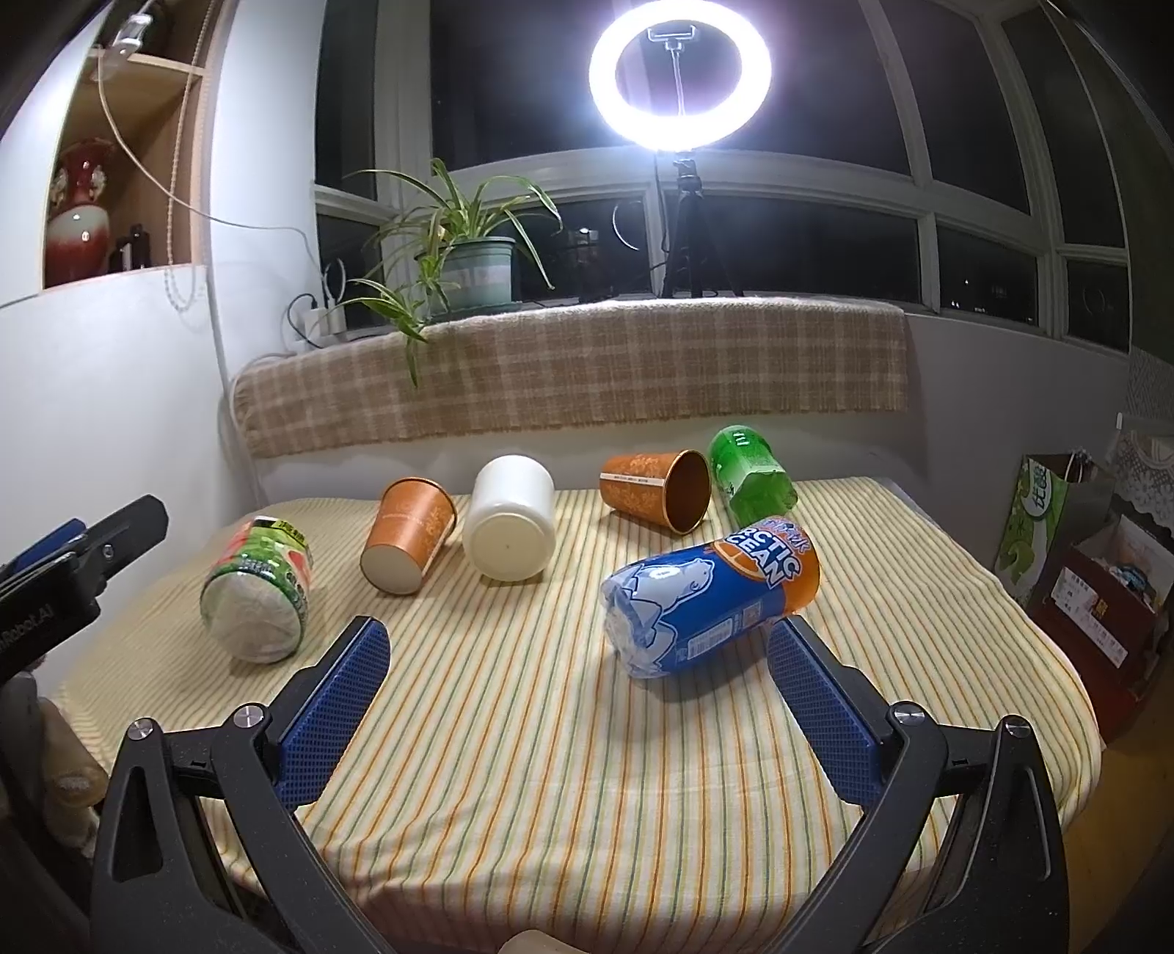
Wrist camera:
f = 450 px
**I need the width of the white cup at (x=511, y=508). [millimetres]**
Approx. 65 millimetres

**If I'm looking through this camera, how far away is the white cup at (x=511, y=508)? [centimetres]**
Approx. 31.9 centimetres

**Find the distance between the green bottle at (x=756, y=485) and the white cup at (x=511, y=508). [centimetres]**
Approx. 20.0 centimetres

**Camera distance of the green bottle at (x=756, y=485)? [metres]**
Approx. 0.357 metres

